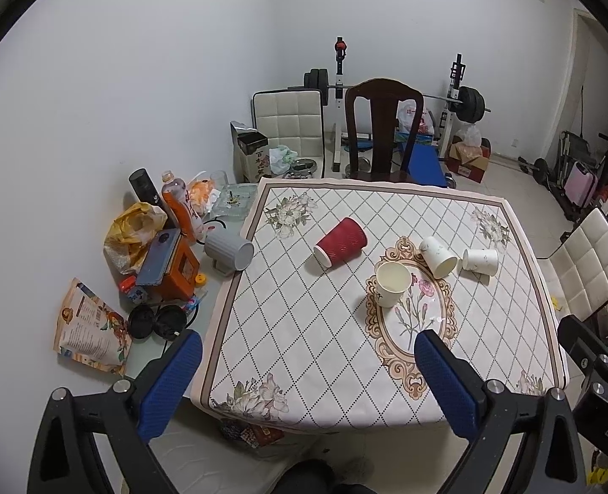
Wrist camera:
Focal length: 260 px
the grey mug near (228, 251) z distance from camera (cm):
58.6
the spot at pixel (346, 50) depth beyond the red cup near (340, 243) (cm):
114.2
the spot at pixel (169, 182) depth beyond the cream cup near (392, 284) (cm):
8.3
